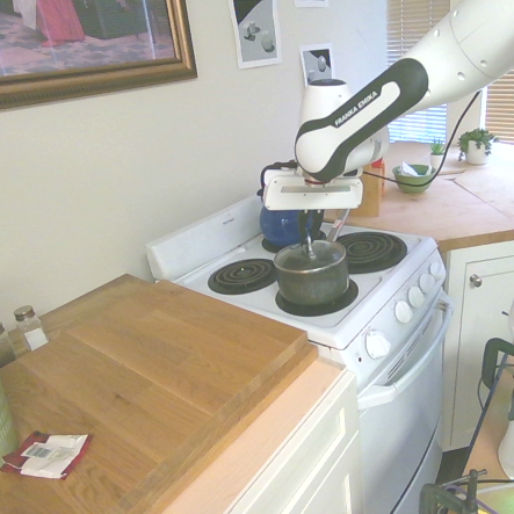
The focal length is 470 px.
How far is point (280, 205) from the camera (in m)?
0.92
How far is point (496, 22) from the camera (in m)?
0.55
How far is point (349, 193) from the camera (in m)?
0.94
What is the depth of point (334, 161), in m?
0.72
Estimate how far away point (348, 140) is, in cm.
69.1
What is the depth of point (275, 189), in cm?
90.1
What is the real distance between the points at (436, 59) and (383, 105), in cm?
8.8
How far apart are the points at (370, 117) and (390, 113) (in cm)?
3.1
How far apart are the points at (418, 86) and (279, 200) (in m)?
0.39
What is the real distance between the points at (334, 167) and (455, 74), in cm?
21.8
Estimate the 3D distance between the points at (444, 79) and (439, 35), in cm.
5.6
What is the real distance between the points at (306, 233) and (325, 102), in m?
0.29
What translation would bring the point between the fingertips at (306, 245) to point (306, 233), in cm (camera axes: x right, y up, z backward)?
0.0, 2.5, 3.0
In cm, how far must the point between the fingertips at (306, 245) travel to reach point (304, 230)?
4.9
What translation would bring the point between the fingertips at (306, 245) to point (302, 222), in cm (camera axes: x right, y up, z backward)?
-0.9, 4.9, 4.8
